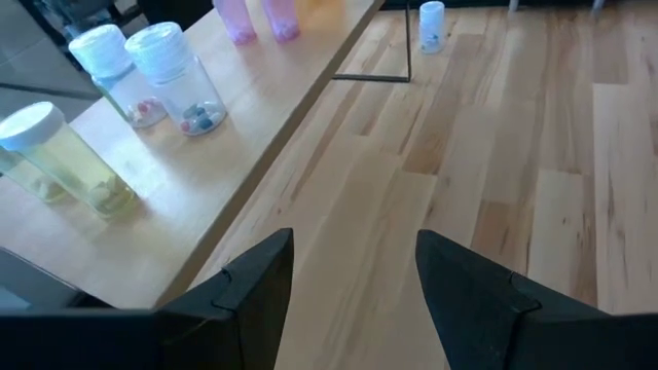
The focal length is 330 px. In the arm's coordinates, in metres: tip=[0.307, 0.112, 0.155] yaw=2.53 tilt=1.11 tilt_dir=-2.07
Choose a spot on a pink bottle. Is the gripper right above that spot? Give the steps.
Pink bottle: pixel (229, 15)
Spot straight below the gripper: below the image
Offset right in the image ≈ -0.096 m
Offset up in the image ≈ 0.237 m
Image right, in the arm's axes = (cos(yaw), sin(yaw)) = (cos(2.53), sin(2.53)) = (-0.819, 0.574)
Image up, in the arm's axes = (-sin(yaw), cos(yaw)) = (-0.574, -0.819)
Move = offset right * image right + offset up * image up = -0.096 * (-0.819, 0.574) + 0.237 * (-0.574, -0.819) = (-0.057, -0.249) m
New position = tip + move = (0.307, 0.112) + (-0.057, -0.249) = (0.250, -0.137) m
Length of the move = sqrt((-0.057)^2 + (-0.249)^2) = 0.255 m
Lined up (within 0.02 m)? 0.255 >= 0.02, so no
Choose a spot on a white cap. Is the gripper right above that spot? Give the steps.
White cap: pixel (31, 126)
Spot straight below the gripper: below the image
Offset right in the image ≈ -0.133 m
Offset up in the image ≈ 0.055 m
Image right, in the arm's axes = (cos(yaw), sin(yaw)) = (cos(2.53), sin(2.53)) = (-0.819, 0.574)
Image up, in the arm's axes = (-sin(yaw), cos(yaw)) = (-0.574, -0.819)
Move = offset right * image right + offset up * image up = -0.133 * (-0.819, 0.574) + 0.055 * (-0.574, -0.819) = (0.077, -0.121) m
New position = tip + move = (0.307, 0.112) + (0.077, -0.121) = (0.384, -0.009) m
Length of the move = sqrt(0.077^2 + (-0.121)^2) = 0.143 m
Lined up (within 0.02 m)? 0.143 >= 0.02, so no
